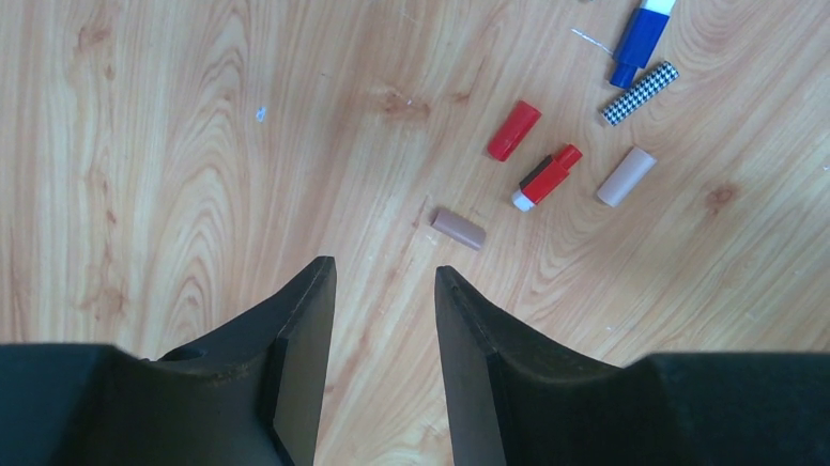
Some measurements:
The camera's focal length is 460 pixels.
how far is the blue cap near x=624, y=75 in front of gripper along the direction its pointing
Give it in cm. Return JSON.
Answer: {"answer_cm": 10.4}
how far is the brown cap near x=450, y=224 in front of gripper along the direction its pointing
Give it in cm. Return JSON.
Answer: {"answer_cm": 7.8}
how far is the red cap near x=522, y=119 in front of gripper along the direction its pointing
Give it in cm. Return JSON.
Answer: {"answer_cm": 10.2}
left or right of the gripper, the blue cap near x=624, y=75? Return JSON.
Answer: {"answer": "right"}
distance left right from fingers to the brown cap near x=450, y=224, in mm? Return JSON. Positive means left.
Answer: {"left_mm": -36}
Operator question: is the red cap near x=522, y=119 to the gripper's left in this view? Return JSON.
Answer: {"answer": false}
